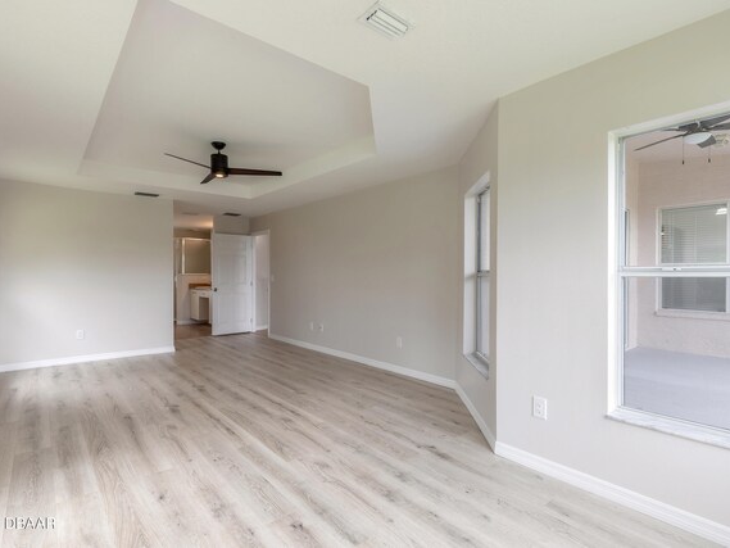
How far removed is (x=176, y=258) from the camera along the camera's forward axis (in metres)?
9.54

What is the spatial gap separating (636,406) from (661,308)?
551 millimetres

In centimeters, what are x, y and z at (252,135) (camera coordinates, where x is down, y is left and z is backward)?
(-135, 110, -362)

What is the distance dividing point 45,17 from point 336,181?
313cm

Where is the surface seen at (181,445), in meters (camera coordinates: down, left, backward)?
(1.22, 1.30, -2.64)

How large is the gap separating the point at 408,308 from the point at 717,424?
115 inches

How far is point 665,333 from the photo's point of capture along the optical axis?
2.06 m

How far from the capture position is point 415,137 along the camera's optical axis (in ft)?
10.4

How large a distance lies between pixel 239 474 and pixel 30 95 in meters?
2.74

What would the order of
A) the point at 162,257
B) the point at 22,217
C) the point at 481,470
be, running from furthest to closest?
the point at 162,257 → the point at 22,217 → the point at 481,470

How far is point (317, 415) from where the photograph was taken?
3234 mm

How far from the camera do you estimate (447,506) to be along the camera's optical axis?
6.49 ft

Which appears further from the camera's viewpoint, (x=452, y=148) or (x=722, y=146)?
(x=452, y=148)

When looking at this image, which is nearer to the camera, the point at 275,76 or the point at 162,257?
the point at 275,76

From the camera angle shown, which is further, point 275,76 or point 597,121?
point 275,76

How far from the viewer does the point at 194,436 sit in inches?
109

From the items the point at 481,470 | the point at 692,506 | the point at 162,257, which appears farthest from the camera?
the point at 162,257

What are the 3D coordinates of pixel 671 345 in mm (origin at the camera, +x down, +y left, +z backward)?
(392, -1673, -2041)

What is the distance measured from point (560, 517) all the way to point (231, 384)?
3.31 meters

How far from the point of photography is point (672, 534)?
1758 mm

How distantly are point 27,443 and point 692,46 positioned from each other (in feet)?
15.3

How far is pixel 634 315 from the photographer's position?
209 centimetres

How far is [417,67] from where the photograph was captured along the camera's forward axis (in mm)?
2096
